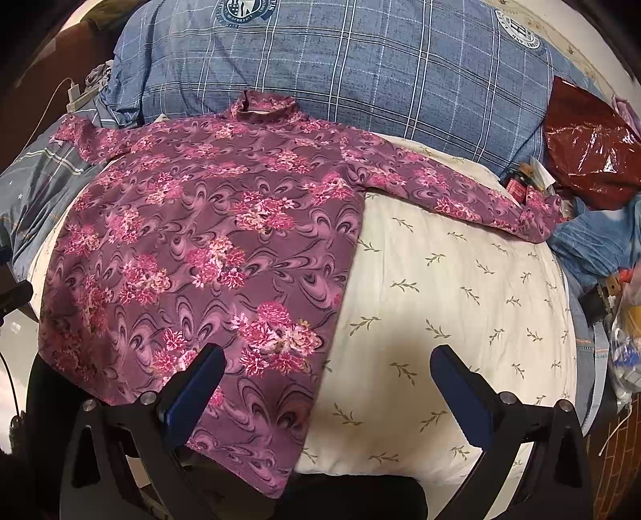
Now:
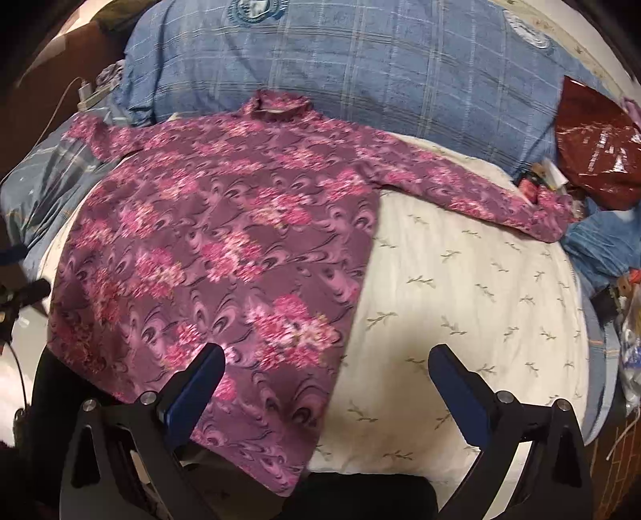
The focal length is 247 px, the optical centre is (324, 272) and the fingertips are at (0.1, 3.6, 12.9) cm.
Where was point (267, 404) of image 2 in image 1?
[253, 409]
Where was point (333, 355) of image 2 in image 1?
[316, 361]
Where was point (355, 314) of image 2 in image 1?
[338, 319]
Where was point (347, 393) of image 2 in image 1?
[332, 398]
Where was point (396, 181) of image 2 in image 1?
[381, 183]
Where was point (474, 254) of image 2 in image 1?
[460, 256]
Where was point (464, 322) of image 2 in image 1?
[449, 325]
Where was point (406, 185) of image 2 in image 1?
[391, 188]
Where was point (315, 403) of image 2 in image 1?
[300, 408]
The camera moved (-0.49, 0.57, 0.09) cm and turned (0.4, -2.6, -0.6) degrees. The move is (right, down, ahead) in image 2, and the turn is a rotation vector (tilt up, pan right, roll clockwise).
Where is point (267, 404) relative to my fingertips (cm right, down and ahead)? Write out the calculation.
Same point in image 1: (253, 409)
Lens distortion: too large to triangulate
Depth ≈ 15.3 cm
Right of the camera ≈ -4.0 cm
Down from the camera ≈ 9.3 cm
Offset = (right, down, depth) - fingertips = (-4.0, 9.3, 15.3) - (0.1, 3.6, 12.9) = (-4.1, 5.7, 2.4) cm
Is that point where the fingertips would close? no
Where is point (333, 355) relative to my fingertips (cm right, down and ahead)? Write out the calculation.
Same point in image 1: (316, 361)
Lens distortion: small
With the camera's turn undone = (316, 361) rotated by (-0.4, 2.6, 0.6) degrees = (326, 363)
Shift in y = 363 - 355 = 8 px, too small to triangulate
Depth ≈ 17.2 cm
Right of the camera ≈ 0.6 cm
Down from the camera ≈ 6.0 cm
Offset = (right, down, depth) - fingertips = (0.6, 6.0, 17.2) - (0.1, 3.6, 12.9) = (0.5, 2.4, 4.3) cm
Is that point where the fingertips would close? no
